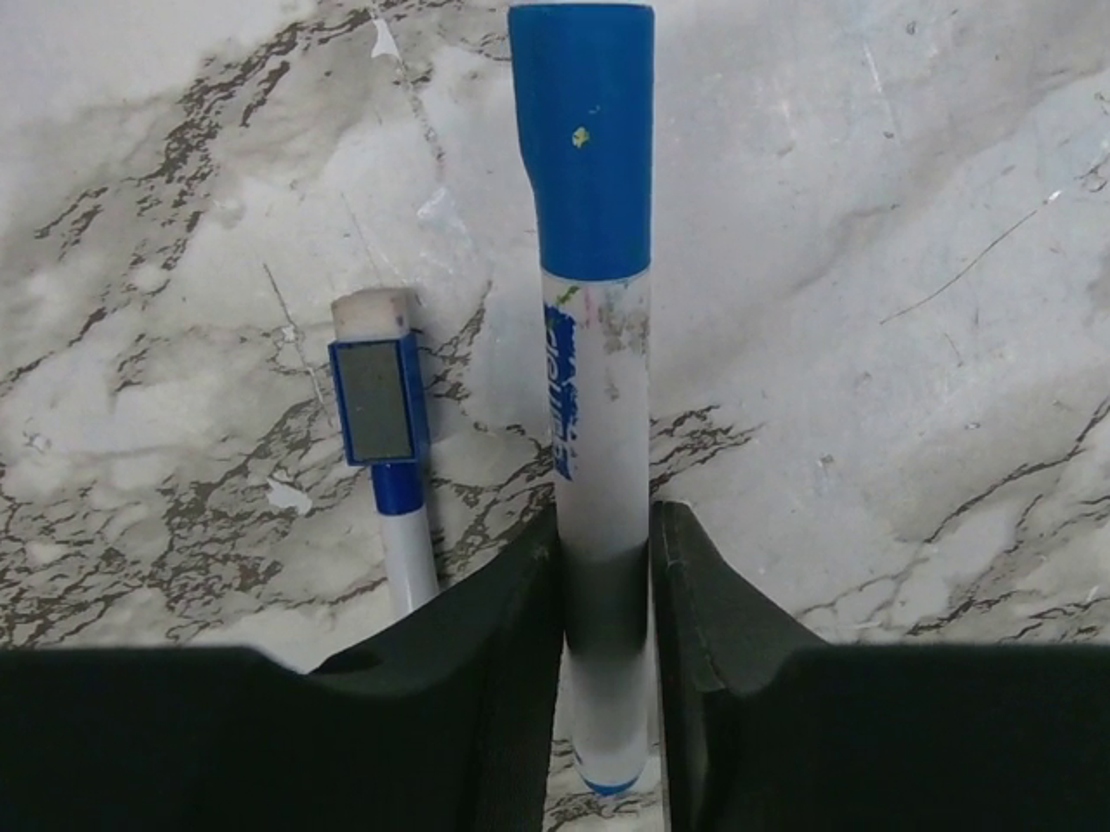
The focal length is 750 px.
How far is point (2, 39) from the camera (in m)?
0.122
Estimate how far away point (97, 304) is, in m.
0.135
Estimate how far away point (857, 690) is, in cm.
3.3
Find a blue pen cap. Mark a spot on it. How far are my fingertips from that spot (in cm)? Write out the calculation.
Where the fingertips would meet: at (611, 519), depth ≈ 14.9 cm
Blue pen cap: at (578, 42), depth ≈ 8.4 cm
Forward = object depth - fingertip depth = 8.4 - 14.9 = -6.5 cm
Right of the fingertips ≈ -0.1 cm
Down from the fingertips ≈ -6.2 cm
Straight-line distance = sqrt(forward^2 + right^2 + down^2) = sqrt((-6.5)^2 + (-0.1)^2 + (-6.2)^2) = 9.0 cm
